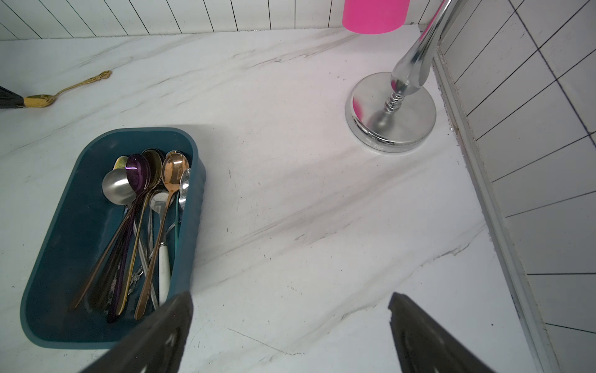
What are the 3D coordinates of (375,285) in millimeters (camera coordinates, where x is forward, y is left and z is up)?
(277, -114, -123)

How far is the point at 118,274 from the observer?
29.1 cm

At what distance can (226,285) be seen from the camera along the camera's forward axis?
28.3cm

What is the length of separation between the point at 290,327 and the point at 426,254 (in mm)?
206

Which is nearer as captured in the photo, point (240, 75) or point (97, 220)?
point (97, 220)

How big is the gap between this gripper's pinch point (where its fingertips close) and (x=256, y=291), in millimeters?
205

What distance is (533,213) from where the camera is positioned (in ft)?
1.001

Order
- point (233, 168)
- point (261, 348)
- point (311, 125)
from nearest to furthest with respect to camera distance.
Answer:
1. point (261, 348)
2. point (233, 168)
3. point (311, 125)

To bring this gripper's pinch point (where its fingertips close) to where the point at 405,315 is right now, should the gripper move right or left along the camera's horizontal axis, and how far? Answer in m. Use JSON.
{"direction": "right", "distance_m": 0.048}

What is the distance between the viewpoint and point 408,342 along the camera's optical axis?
0.083m

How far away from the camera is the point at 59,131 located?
1.254ft

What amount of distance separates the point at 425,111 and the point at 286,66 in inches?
10.63

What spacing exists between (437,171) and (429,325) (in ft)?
1.076

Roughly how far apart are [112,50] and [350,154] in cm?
55.2

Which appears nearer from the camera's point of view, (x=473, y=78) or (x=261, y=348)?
(x=261, y=348)

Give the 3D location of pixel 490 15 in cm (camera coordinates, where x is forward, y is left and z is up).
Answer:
(36.5, -35.4, 27.9)

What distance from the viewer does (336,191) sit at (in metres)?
0.326

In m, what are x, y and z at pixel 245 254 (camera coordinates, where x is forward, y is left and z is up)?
(0.297, 0.063, -0.090)

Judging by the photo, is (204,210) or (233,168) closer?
(204,210)

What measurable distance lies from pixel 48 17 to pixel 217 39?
0.373 m

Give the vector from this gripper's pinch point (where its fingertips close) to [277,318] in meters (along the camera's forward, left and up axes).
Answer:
(0.172, 0.016, -0.106)

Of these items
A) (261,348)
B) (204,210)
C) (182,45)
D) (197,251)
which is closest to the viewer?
(261,348)

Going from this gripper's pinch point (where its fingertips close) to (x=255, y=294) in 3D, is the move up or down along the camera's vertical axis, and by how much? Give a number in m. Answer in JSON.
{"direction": "down", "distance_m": 0.084}

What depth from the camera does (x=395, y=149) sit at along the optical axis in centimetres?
34.1

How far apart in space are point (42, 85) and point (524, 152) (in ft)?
2.896

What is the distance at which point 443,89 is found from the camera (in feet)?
1.390

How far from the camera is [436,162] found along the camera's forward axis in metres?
0.339
